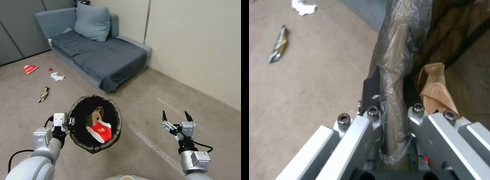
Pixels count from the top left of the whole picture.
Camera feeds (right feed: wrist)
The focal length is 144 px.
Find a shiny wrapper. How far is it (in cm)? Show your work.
Location: (279, 44)
Opposite edges: (273, 61), (287, 28)
Apparent size = √((287 - 273)² + (61 - 28)²) = 36 px
Real size ≈ 18.7 cm
Depth = focal length · real size / apparent size = 144 · 18.7 / 36 = 74.8 cm
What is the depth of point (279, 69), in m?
0.685
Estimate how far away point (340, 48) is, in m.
0.747
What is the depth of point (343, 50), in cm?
73.9
